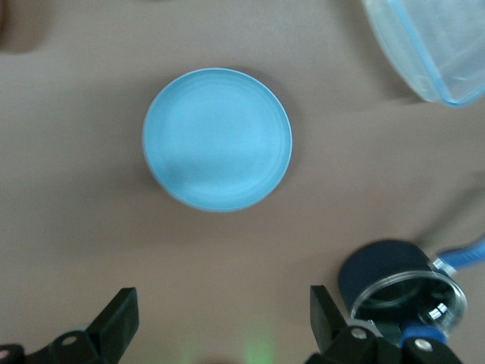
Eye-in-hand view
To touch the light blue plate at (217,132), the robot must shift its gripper 0.024 m left, 0.102 m up and 0.266 m forward.
